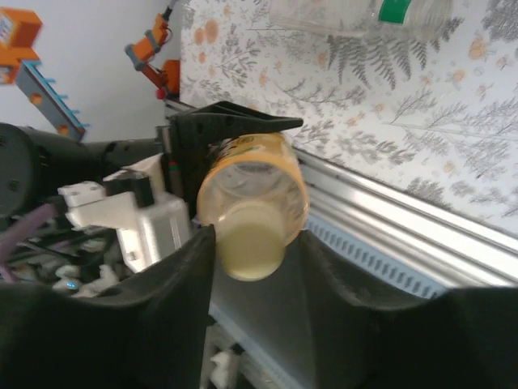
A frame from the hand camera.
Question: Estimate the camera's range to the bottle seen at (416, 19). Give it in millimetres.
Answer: I'd say 300 millimetres.

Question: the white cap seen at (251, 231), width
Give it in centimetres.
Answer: About 3.1 centimetres across.

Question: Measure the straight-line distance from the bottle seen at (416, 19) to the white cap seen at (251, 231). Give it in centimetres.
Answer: I'd say 28.6 centimetres.

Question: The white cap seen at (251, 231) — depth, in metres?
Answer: Roughly 0.140 metres.

